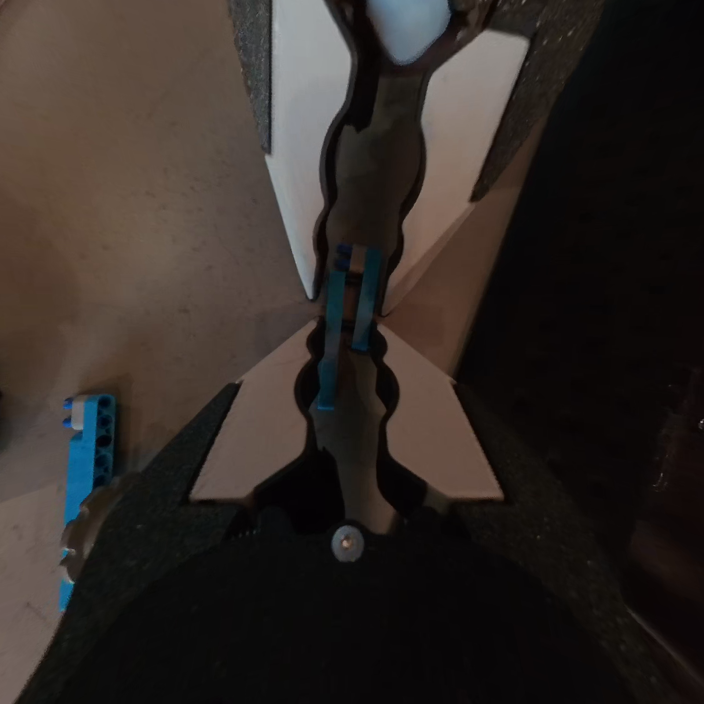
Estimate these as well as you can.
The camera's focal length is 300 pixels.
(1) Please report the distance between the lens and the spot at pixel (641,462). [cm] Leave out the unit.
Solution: 13.9
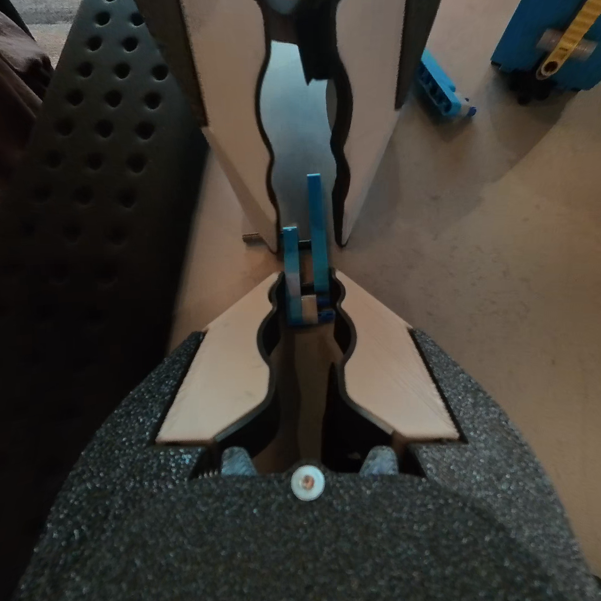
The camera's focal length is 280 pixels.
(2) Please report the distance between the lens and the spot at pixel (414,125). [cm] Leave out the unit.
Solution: 17.5
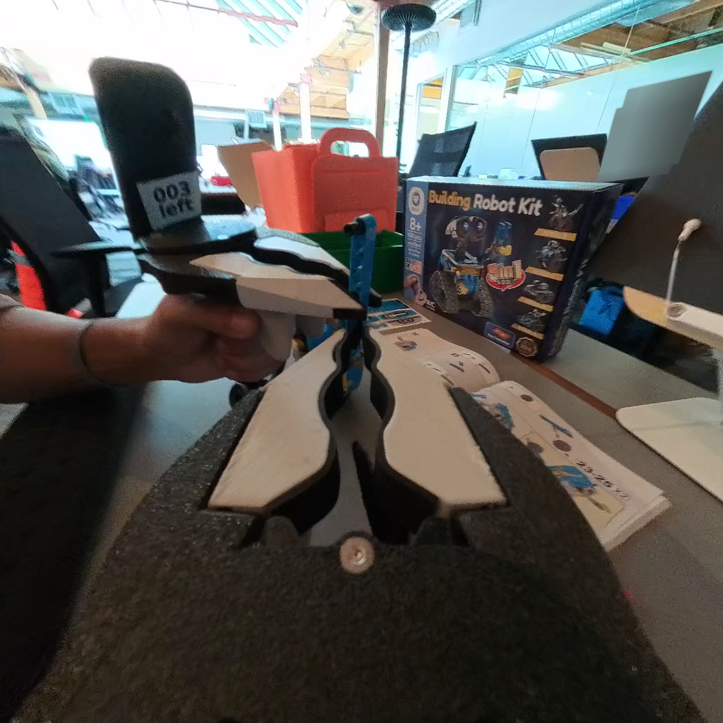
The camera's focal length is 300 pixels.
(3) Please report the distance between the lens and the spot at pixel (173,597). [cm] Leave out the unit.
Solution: 4.7
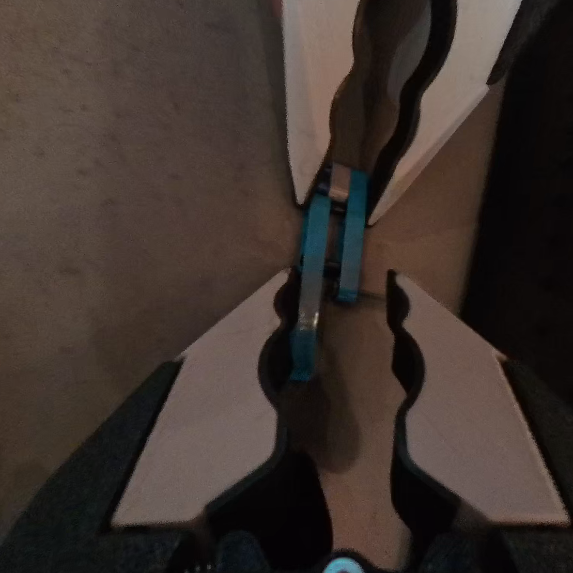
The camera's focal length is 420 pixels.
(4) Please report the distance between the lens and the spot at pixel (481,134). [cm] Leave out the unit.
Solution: 20.4
